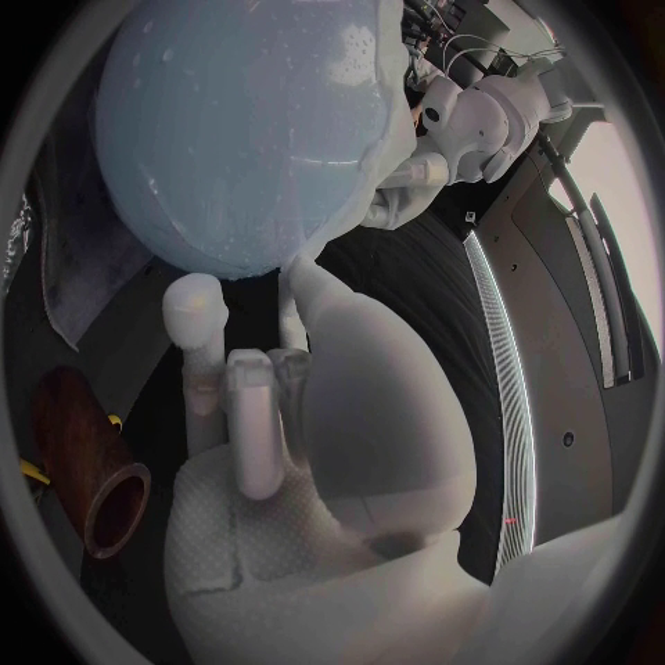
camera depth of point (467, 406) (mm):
967
